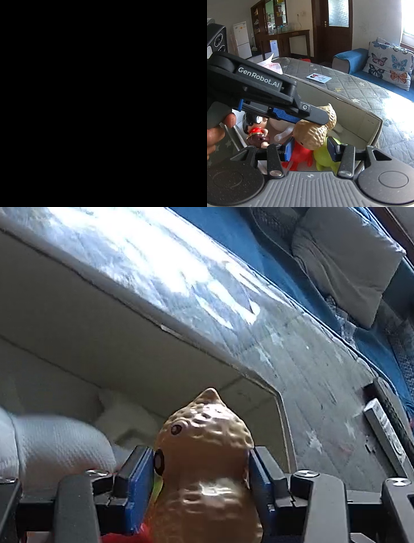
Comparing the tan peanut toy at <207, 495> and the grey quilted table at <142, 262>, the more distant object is the grey quilted table.
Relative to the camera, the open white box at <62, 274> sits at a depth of 18.5 cm.
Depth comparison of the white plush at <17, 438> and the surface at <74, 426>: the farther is the surface at <74, 426>.
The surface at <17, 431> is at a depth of 15.3 cm.
